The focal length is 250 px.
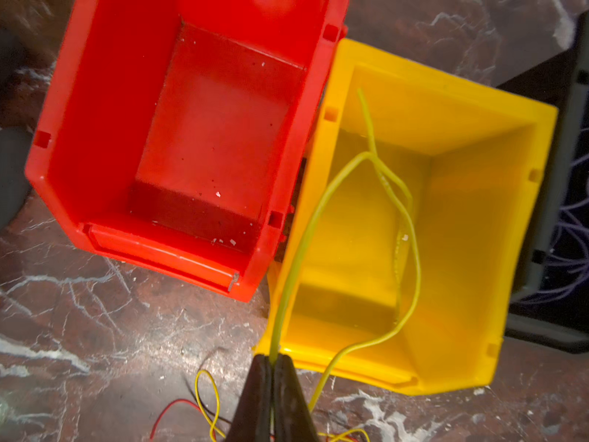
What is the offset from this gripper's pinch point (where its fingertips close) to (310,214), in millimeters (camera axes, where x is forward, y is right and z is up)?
(30, 16, 54)

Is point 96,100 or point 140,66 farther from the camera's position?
point 140,66

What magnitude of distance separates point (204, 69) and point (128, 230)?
12.6cm

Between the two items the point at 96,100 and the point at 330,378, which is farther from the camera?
the point at 330,378

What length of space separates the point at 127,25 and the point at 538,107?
221mm

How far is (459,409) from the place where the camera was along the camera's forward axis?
0.755 ft

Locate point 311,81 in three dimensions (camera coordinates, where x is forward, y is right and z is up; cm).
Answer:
(12.3, 0.8, 6.3)

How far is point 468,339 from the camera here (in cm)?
14.3

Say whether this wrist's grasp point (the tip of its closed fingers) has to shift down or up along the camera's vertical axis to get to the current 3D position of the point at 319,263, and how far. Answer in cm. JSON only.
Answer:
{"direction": "up", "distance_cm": 1.9}

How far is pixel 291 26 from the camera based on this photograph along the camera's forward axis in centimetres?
16.0

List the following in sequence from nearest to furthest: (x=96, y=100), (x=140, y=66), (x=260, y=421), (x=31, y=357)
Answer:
(x=260, y=421), (x=96, y=100), (x=140, y=66), (x=31, y=357)

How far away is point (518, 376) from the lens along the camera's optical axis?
0.238 m

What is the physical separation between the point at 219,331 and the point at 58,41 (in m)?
0.241

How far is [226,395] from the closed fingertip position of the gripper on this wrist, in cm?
14.0

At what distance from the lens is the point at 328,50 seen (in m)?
0.124

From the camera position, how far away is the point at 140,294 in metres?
0.184

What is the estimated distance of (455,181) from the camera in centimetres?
18.4

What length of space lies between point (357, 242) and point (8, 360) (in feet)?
0.942

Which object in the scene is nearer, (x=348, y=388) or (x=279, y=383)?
(x=279, y=383)

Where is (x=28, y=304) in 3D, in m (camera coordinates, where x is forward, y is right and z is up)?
(0.171, -0.205, -0.060)

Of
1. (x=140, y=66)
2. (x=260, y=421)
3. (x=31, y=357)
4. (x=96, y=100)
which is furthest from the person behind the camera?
(x=31, y=357)

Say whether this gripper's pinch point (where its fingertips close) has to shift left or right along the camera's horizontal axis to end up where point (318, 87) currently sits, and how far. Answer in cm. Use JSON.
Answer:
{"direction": "right", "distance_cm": 2.0}

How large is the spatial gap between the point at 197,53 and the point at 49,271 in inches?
7.63

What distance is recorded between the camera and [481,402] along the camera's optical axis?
23.3 cm

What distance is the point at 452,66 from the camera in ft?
0.724

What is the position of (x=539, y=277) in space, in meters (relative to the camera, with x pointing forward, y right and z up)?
(0.142, 0.126, -0.028)

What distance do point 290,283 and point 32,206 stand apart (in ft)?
0.708
